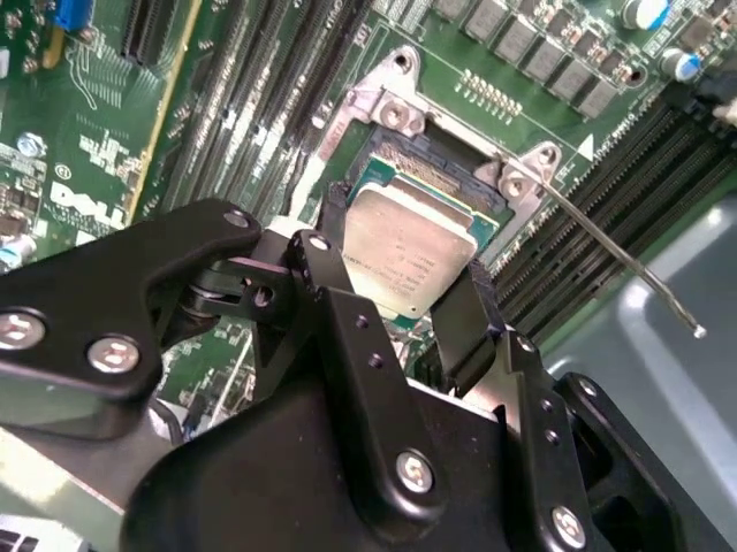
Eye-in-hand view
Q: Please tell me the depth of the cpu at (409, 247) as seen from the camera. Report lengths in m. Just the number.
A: 0.151
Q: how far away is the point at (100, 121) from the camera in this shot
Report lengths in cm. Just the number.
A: 14.5
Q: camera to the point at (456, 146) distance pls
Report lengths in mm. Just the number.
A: 146
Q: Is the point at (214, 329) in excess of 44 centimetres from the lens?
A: no
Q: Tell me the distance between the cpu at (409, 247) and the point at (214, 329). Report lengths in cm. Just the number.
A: 9.8
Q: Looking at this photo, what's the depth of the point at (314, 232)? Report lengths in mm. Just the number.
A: 118
